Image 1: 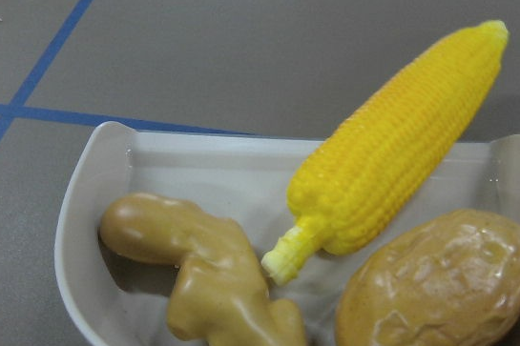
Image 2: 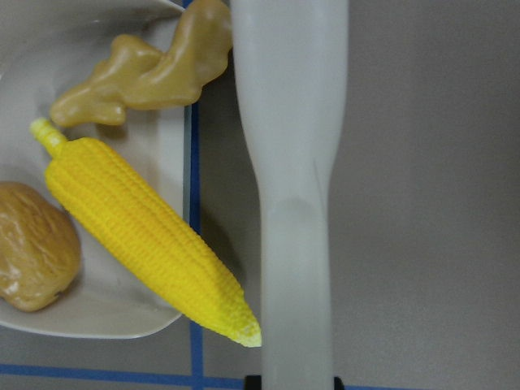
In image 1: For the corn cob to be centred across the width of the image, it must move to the left.
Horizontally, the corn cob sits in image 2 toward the left.
